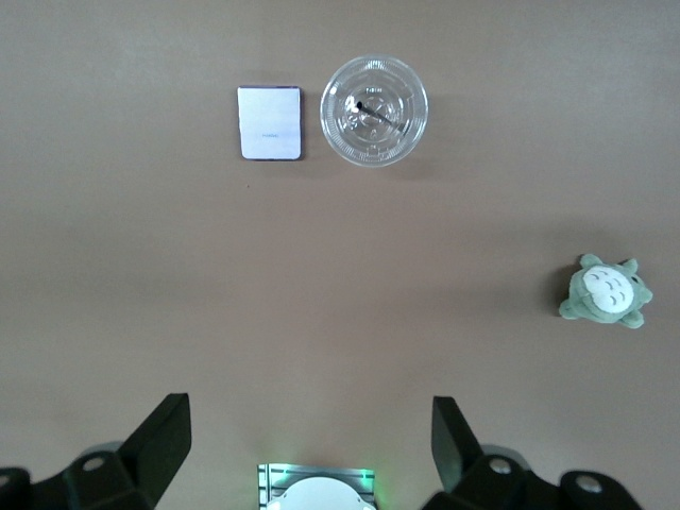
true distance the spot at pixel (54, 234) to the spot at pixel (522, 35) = 26.1 inches
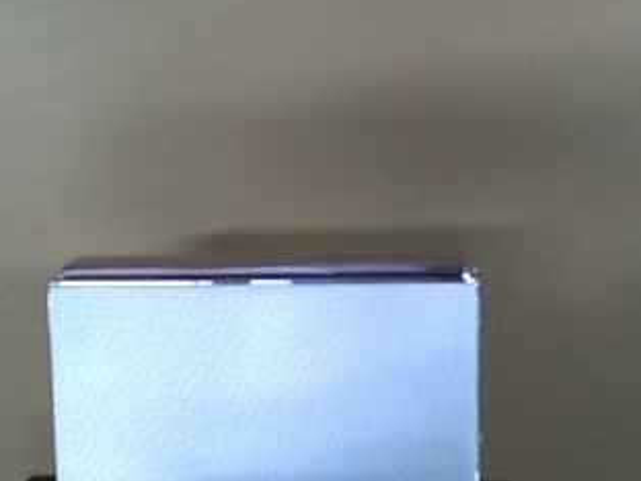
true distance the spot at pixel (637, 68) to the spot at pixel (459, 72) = 1.7 inches
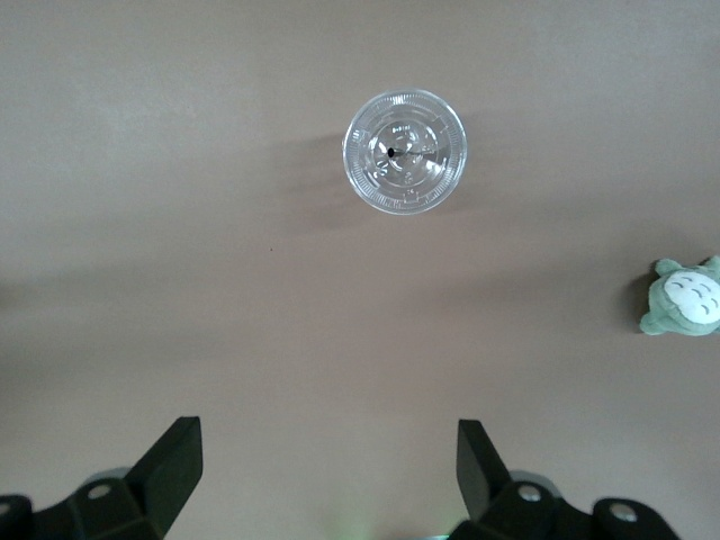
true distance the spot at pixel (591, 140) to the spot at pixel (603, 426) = 15.0 inches
